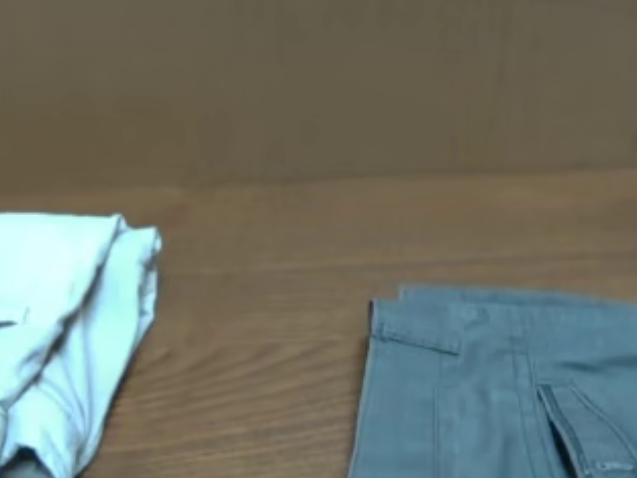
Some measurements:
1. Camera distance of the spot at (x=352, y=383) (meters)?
0.368 meters.
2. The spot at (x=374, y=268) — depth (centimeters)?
Around 47.8 centimeters.
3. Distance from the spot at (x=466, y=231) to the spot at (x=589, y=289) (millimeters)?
Roughly 108 millimeters.
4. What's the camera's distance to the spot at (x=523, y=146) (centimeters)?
62.6 centimeters.
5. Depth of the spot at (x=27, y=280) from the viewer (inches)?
Estimated at 14.1 inches.
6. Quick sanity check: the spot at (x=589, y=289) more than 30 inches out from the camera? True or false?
False
